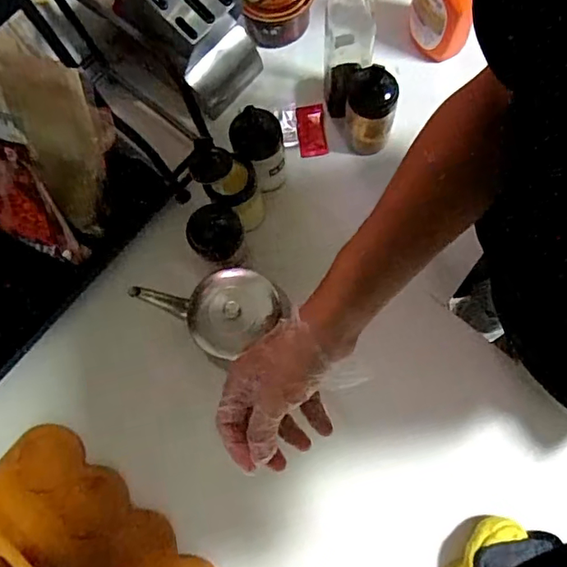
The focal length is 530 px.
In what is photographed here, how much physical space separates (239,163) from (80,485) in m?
0.43

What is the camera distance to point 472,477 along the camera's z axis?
64.8 centimetres

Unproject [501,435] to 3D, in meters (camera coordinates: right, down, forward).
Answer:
(0.269, 0.186, 0.657)

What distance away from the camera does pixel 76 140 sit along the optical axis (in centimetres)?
63.2

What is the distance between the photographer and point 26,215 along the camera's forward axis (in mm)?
635

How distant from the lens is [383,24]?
0.76 meters

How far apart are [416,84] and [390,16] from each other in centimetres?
11.2

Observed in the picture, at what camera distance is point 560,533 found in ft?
2.03

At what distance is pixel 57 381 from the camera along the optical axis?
69.1cm

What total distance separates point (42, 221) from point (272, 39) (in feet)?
1.34

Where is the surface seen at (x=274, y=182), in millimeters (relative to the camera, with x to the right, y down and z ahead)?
(-13, -140, 728)

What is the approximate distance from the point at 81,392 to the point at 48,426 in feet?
0.18

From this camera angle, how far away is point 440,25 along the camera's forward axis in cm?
69.6

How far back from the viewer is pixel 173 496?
66.6 cm

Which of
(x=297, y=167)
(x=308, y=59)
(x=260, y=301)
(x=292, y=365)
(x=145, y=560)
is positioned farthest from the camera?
(x=308, y=59)

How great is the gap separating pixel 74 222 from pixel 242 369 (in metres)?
0.38

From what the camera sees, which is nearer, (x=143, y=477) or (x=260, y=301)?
(x=260, y=301)

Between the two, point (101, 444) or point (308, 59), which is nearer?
point (101, 444)

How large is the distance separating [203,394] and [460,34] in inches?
23.27

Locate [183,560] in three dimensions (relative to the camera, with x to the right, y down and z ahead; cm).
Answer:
(-11.5, 32.0, 64.5)

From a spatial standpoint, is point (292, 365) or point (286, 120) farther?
point (286, 120)

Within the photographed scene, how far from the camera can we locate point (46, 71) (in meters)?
0.57

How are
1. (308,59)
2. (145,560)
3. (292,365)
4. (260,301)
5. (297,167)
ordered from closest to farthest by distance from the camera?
(292,365) < (260,301) < (145,560) < (297,167) < (308,59)
